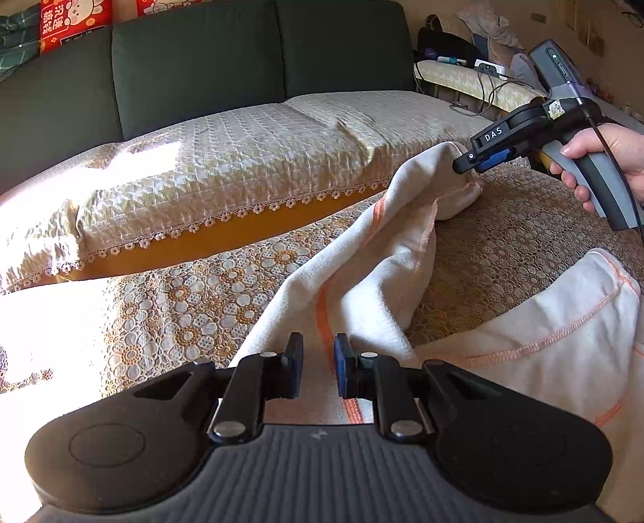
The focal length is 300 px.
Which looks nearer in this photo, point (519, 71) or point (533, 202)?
point (533, 202)

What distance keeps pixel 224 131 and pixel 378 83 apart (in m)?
0.80

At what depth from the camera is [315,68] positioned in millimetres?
997

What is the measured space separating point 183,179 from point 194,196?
0.04 m

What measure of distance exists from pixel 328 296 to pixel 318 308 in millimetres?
10

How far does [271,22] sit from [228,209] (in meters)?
0.85

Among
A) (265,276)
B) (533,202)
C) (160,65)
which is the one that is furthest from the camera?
(160,65)

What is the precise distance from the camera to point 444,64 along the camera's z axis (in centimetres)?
100.2

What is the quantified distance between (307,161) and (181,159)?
267 millimetres

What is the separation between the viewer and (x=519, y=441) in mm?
48

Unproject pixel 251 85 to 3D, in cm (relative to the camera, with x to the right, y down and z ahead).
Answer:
(-24.5, -67.1, 94.2)

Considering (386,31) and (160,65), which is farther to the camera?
(386,31)

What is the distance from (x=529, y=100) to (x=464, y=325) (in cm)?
101.1

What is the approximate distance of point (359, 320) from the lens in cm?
15.8

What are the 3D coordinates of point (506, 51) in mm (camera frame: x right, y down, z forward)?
(1001, -1157, 1046)

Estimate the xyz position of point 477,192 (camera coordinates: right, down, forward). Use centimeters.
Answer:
(19.7, -9.3, 32.7)

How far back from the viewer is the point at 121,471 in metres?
0.04

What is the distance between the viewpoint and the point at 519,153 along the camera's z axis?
24.7cm

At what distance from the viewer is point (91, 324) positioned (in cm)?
20.4

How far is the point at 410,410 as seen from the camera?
65 mm

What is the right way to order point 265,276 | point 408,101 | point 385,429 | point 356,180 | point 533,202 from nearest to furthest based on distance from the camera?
point 385,429, point 265,276, point 533,202, point 356,180, point 408,101

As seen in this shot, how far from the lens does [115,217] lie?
1.559 ft

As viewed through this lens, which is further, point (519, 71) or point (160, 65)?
point (519, 71)
